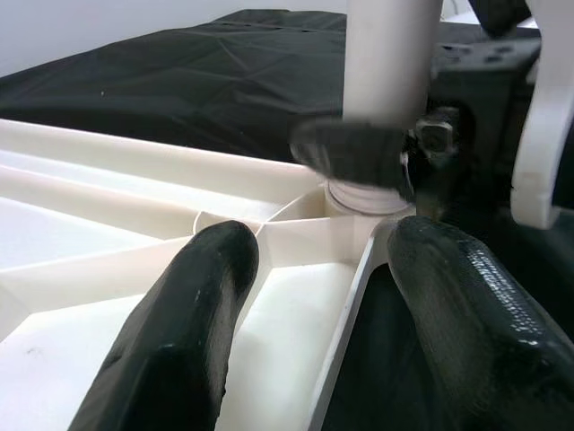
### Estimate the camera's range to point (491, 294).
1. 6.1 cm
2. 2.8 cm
1. 6.1 cm

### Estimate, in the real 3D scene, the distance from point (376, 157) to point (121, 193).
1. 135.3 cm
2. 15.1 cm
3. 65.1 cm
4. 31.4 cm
2. 15.1 cm

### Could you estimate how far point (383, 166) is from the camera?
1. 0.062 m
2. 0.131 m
2. 0.131 m

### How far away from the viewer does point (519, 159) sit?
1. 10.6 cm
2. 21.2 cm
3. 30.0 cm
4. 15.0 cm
1. 10.6 cm

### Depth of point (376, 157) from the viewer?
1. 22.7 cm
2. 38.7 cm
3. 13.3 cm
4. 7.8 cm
3. 13.3 cm

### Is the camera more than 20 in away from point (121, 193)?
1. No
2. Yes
1. No

